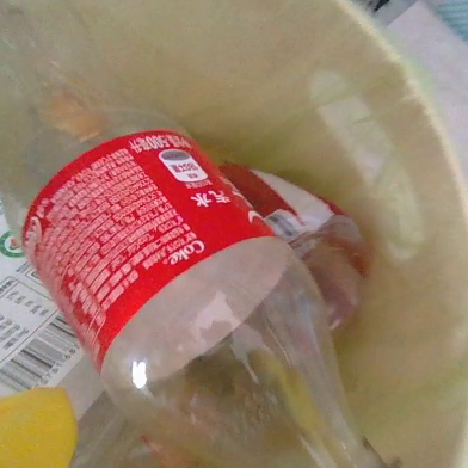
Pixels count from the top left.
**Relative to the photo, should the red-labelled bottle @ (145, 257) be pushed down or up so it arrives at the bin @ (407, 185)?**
Up

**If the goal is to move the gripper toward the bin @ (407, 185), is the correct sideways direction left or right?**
Right

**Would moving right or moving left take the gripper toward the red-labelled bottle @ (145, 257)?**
Left

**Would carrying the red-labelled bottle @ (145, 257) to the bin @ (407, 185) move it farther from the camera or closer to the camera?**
Farther

